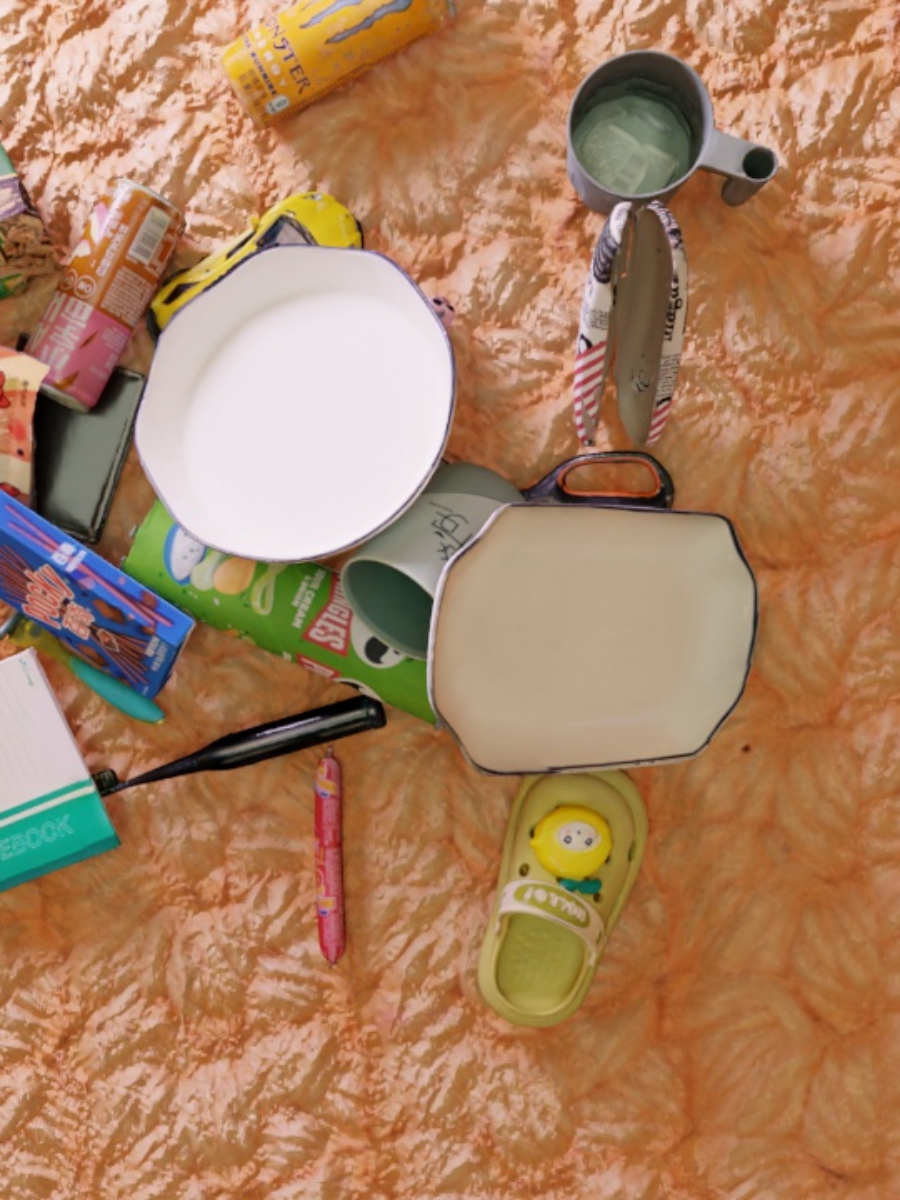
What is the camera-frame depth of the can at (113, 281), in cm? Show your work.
Opposite edges: (154, 191), (49, 395)
True size across the view: about 15.0 cm
Size in the image = sqrt((154 - 49)^2 + (395 - 191)^2) = 229 px
Focal length: about 1530 px
Depth = focal length * true size / size in the image = 1530 * 15.0 / 229 = 100.2 cm
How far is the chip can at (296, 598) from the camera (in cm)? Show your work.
Opposite edges: (132, 538), (424, 666)
True size across the view: about 21.0 cm
Size in the image = sqrt((424 - 132)^2 + (666 - 538)^2) = 319 px
Depth = focal length * true size / size in the image = 1530 * 21.0 / 319 = 100.7 cm
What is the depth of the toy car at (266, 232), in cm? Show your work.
Opposite edges: (146, 316), (360, 223)
True size across the view: about 15.3 cm
Size in the image = sqrt((360 - 146)^2 + (316 - 223)^2) = 233 px
Depth = focal length * true size / size in the image = 1530 * 15.3 / 233 = 100.5 cm
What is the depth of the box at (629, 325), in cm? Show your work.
Opposite edges: (661, 201), (629, 441)
True size across the view: about 14.7 cm
Size in the image = sqrt((661 - 629)^2 + (441 - 201)^2) = 242 px
Depth = focal length * true size / size in the image = 1530 * 14.7 / 242 = 92.9 cm
